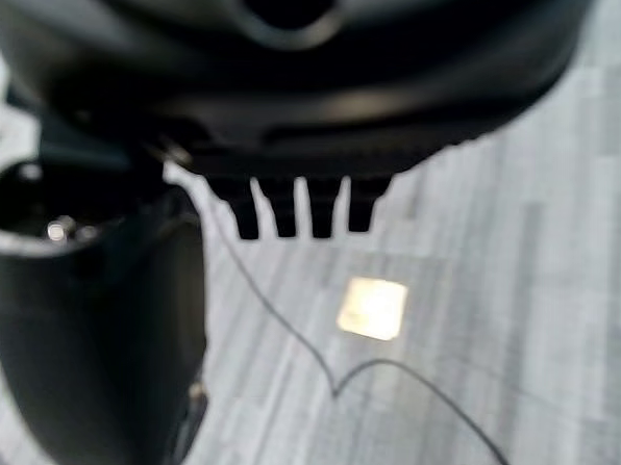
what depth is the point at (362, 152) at ~0.068 m
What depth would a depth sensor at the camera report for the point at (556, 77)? ~0.060 m
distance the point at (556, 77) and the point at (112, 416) ~0.121 m
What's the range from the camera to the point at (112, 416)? ~0.075 m
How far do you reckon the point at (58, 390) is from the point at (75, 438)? ~0.016 m
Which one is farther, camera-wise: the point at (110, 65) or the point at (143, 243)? The point at (143, 243)
